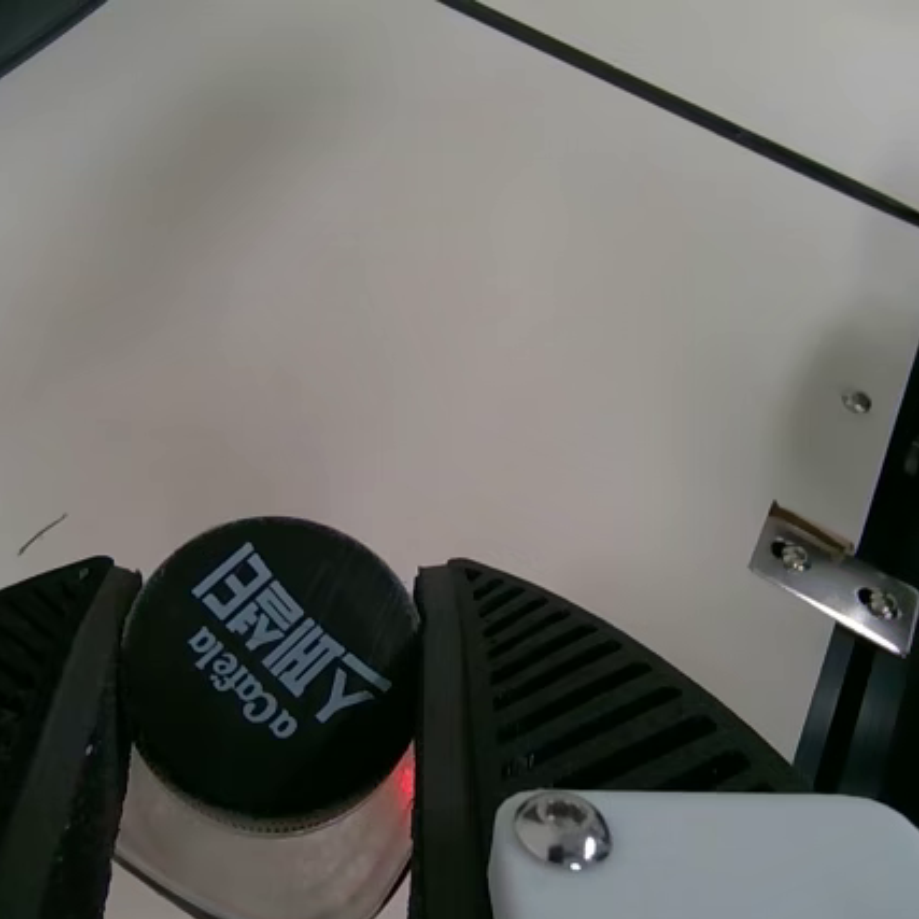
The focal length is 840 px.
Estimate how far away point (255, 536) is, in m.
0.114
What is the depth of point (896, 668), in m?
0.332
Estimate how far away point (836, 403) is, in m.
0.390
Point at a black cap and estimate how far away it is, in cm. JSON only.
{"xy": [267, 640], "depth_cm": 10.7}
